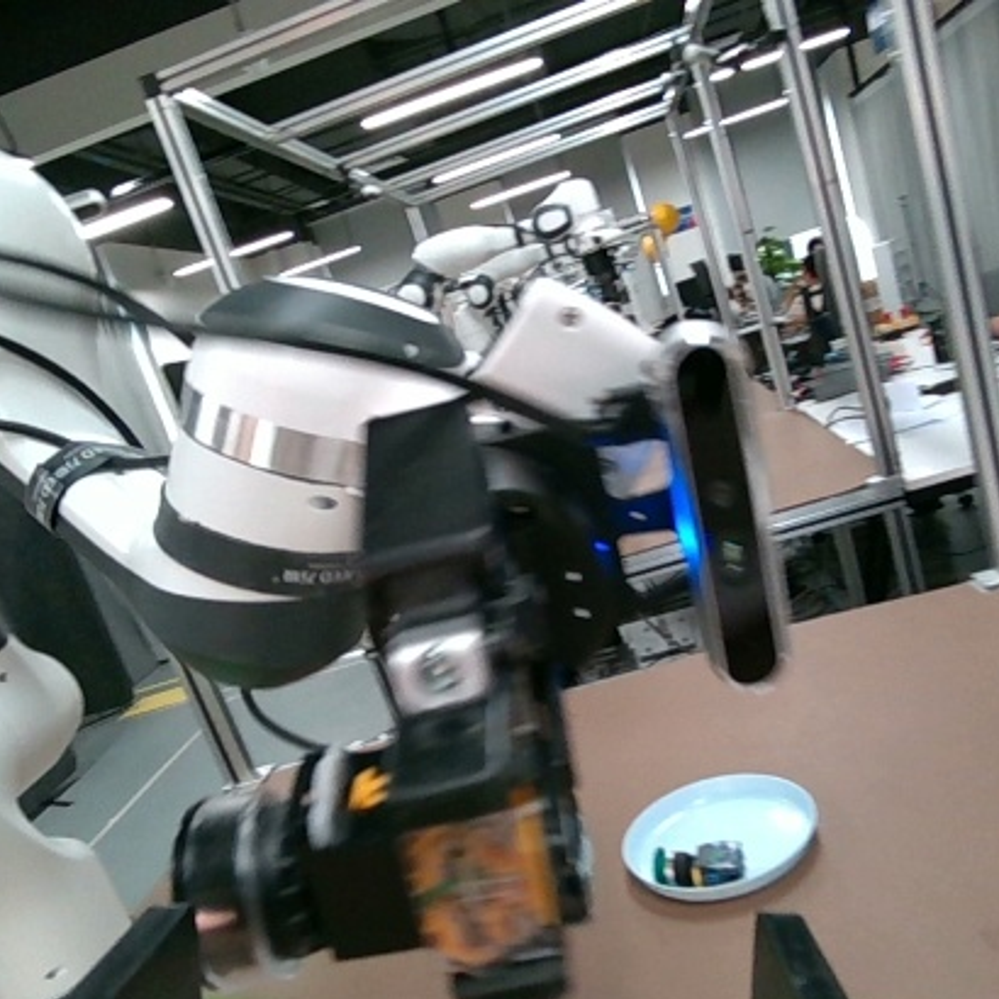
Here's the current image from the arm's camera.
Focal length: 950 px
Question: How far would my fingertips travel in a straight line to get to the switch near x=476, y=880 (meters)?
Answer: 0.06 meters

